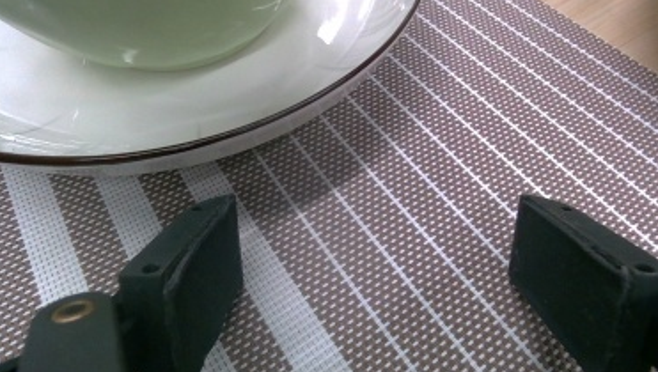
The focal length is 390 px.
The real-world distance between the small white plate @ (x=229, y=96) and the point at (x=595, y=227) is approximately 4.3 inches.
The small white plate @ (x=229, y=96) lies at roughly 5.1 inches from the camera.
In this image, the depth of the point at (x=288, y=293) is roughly 3.9 inches.
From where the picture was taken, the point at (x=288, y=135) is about 5.0 inches away.
